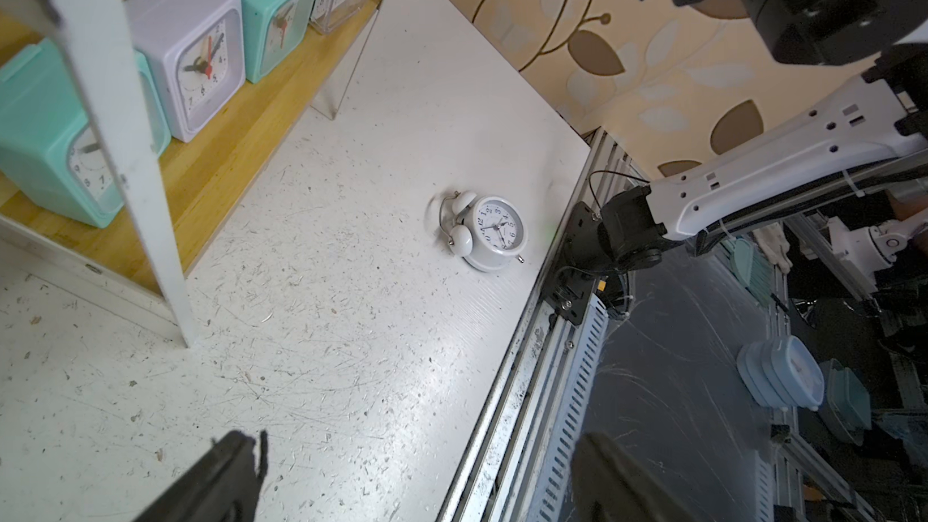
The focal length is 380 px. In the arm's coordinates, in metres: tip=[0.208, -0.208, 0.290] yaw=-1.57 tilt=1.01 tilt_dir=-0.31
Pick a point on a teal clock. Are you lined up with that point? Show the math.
Teal clock: at (25, 119)
Spot straight below the gripper: (275, 444)
Error right in the image ≈ -0.130 m
Error up in the image ≈ 0.099 m
Image right, in the arm's axes = (cos(yaw), sin(yaw)) = (cos(-1.57), sin(-1.57)) = (0.001, -1.000)
Image up, in the arm's axes = (-sin(yaw), cos(yaw)) = (1.000, 0.001)
Move = error right × image right + error up × image up = -0.130 × (0.001, -1.000) + 0.099 × (1.000, 0.001) = (0.099, 0.130) m
Target = tip + move = (0.208, -0.208) + (0.099, 0.130) = (0.307, -0.078) m
Distance to move = √(0.099² + 0.130²) = 0.163 m
Lined up (within 0.02 m)? 0.163 ≥ 0.02, so no
